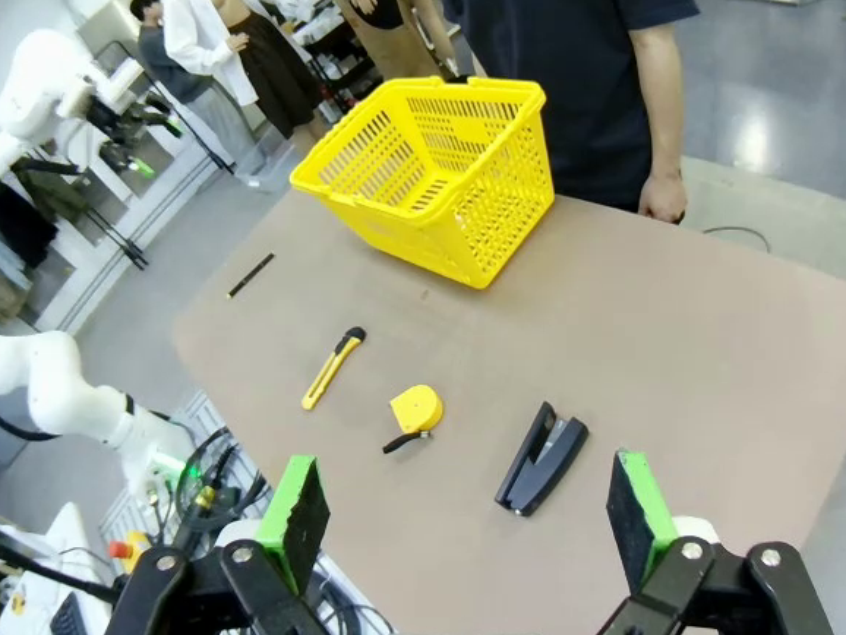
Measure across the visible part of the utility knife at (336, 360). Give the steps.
Real size ~ 14.6 cm
Opposite edges: (303, 406), (361, 327)
Size in pixels = sqrt((361 - 303)**2 + (406 - 327)**2) = 98 px
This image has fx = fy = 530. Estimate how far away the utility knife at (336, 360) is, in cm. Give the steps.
Depth = focal length * real size / size in pixels = 530 * 14.6 / 98 = 79.0 cm
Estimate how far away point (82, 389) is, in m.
0.78
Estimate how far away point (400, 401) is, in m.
0.66
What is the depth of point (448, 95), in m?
0.77
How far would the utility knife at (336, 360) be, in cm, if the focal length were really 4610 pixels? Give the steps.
Depth = focal length * real size / size in pixels = 4610 * 14.6 / 98 = 686.8 cm
